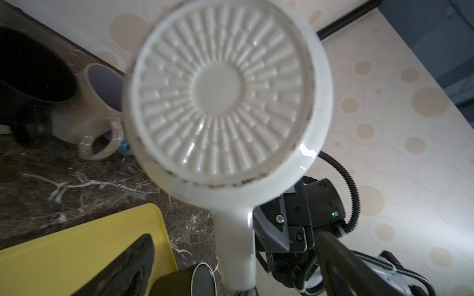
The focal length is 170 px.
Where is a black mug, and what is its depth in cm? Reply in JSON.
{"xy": [38, 81], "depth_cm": 23.2}
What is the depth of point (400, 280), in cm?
27.1
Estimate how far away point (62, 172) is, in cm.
26.5
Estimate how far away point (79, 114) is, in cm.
25.2
